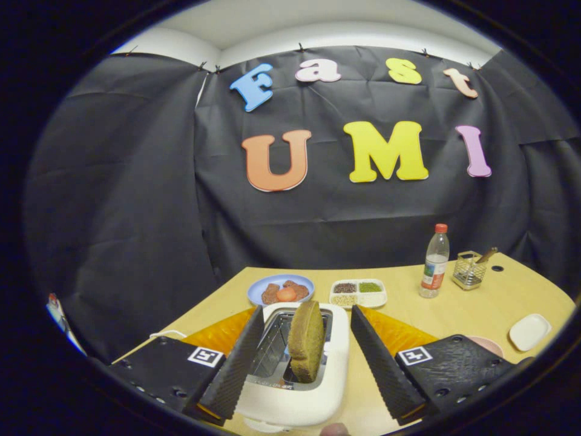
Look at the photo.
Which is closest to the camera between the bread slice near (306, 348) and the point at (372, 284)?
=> bread slice near (306, 348)
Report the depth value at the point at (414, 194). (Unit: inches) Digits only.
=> 27.8
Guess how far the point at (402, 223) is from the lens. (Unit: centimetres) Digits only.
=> 72.6
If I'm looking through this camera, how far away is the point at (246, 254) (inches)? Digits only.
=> 35.6
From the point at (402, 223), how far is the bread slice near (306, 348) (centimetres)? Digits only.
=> 75.9
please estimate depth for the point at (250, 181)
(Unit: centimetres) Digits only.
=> 85.1
